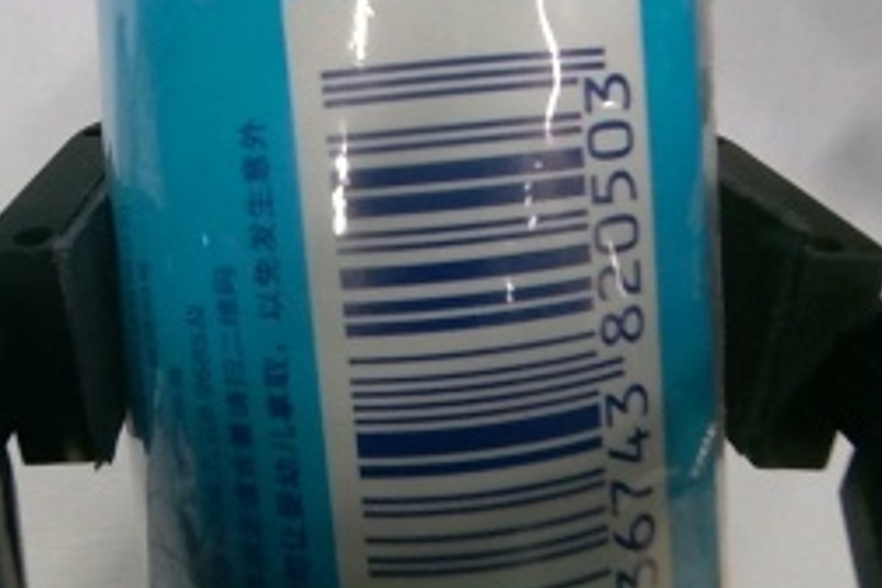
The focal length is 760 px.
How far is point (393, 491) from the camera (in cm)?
6.2
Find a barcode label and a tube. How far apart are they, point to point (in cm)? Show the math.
Barcode label: pixel (470, 292), depth ≈ 6.1 cm
Tube: pixel (201, 117), depth ≈ 6.4 cm
Offset across the image ≈ 2.6 cm
Depth offset = 6.4 - 6.1 = 0.3 cm
Total distance = sqrt(offset across the image^2 + depth offset^2) = sqrt(2.6^2 + 0.3^2) = 2.6 cm
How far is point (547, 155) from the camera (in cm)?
6.1
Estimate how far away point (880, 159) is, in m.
0.232
